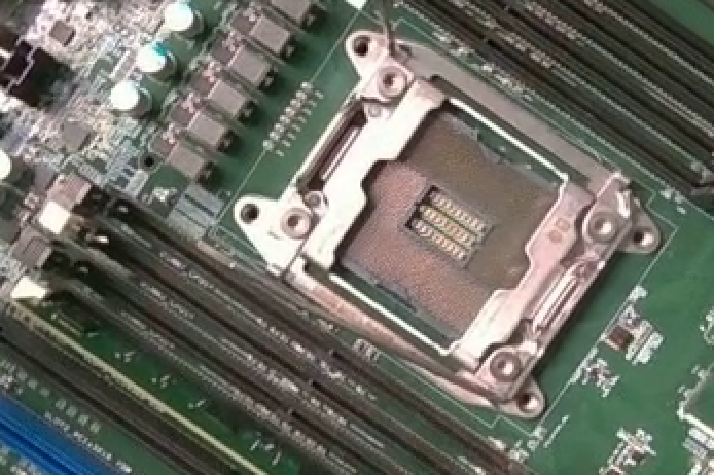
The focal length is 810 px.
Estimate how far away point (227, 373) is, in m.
0.226
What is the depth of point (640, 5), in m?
0.219
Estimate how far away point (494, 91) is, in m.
0.223
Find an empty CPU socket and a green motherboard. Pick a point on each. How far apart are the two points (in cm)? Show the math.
Empty CPU socket: pixel (441, 227), depth ≈ 22.4 cm
Green motherboard: pixel (688, 389), depth ≈ 22.7 cm
Gap in the image plane ≈ 8.3 cm
Depth gap = 22.7 − 22.4 = 0.3 cm
Distance = √(gap in the image plane² + depth gap²) = √(8.3² + 0.3²) = 8.3 cm
